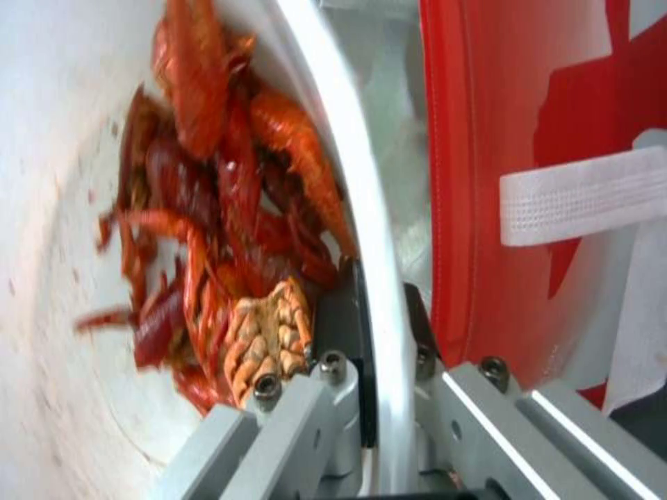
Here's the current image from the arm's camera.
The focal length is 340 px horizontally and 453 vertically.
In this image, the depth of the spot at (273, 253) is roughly 14.0 centimeters.
